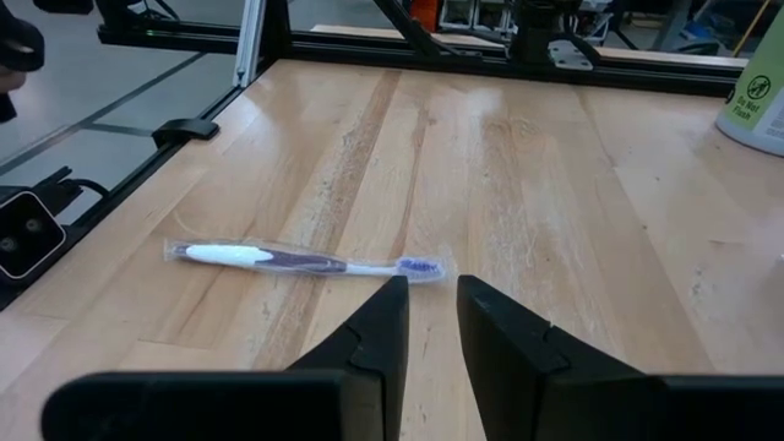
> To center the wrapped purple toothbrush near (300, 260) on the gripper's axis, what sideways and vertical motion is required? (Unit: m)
Go 0.074 metres left and 0.063 metres down.
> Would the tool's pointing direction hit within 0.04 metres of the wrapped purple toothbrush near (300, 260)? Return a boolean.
false
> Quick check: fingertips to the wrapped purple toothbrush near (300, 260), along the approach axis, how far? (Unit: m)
0.147 metres from the fingertips.
